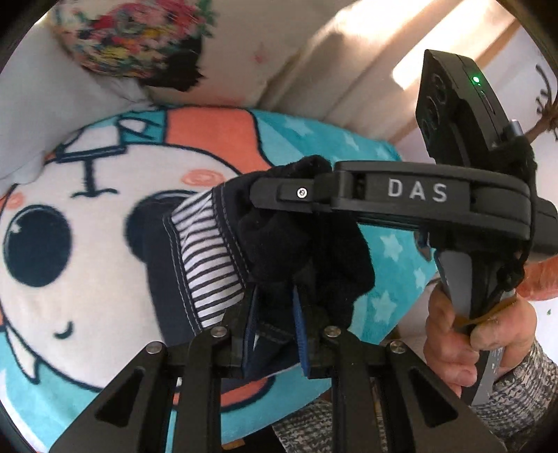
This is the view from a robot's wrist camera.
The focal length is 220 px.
How far into the scene is the spot at pixel 224,368, counting from the camera (mm)?
=> From the viewpoint of this photo, the spot at pixel 224,368 is 64 mm away.
Check if the spot at pixel 177,334 is closer to camera than the spot at pixel 252,158. (Y/N)
=> Y.
What's the camera depth reading for the spot at pixel 247,98 (mm)?
=> The photo places the spot at pixel 247,98 at a depth of 274 mm.
the spot at pixel 446,131 or the spot at pixel 114,263 nearer to camera
=> The nearer to the camera, of the spot at pixel 446,131 and the spot at pixel 114,263, is the spot at pixel 446,131.
So how far is the spot at pixel 247,98 from the spot at pixel 446,131 (mm)?
=> The straight-line distance between the spot at pixel 247,98 and the spot at pixel 446,131 is 278 mm.
